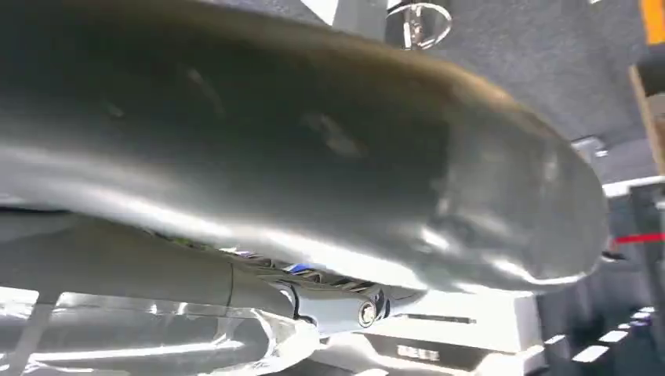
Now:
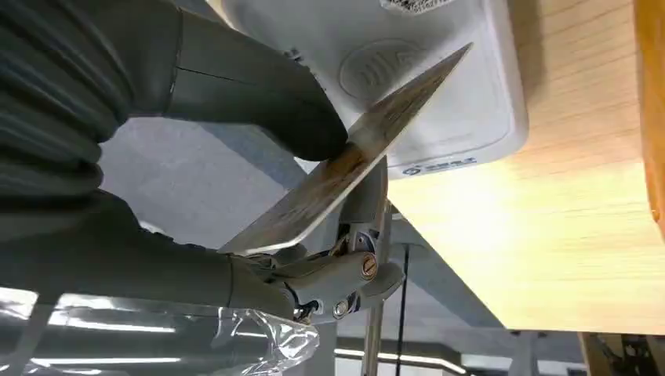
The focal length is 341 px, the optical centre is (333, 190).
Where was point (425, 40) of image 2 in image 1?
out of view
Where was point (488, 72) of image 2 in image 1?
out of view
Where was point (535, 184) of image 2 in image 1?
out of view
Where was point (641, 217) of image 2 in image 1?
out of view
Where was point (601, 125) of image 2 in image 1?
out of view
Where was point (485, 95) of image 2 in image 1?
out of view
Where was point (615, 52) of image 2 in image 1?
out of view
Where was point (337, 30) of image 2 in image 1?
out of view
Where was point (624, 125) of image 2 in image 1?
out of view
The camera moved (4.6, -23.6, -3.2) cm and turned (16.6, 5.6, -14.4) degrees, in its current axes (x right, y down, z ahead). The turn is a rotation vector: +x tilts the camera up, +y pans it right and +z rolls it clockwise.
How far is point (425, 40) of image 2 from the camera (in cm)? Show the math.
Match in image 1: out of view, so can't triangulate
Depth ≈ 10.7 cm
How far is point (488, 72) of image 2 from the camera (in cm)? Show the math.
Match in image 1: out of view, so can't triangulate
Depth ≈ 11.4 cm
